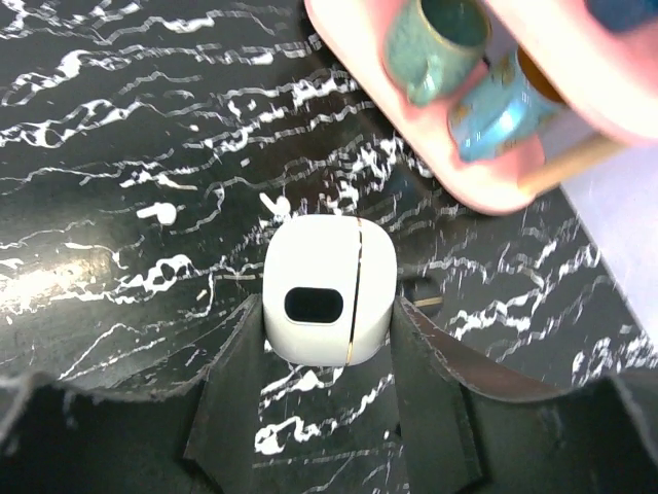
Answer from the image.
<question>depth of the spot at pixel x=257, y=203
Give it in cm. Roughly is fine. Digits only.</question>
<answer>40</answer>
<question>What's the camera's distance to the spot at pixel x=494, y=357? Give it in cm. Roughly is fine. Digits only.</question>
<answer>44</answer>
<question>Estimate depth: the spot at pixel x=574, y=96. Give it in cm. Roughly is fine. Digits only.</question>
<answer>32</answer>
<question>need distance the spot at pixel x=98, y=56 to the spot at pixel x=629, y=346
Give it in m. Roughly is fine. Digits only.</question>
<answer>0.71</answer>
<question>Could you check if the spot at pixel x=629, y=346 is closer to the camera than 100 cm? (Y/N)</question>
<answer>Y</answer>
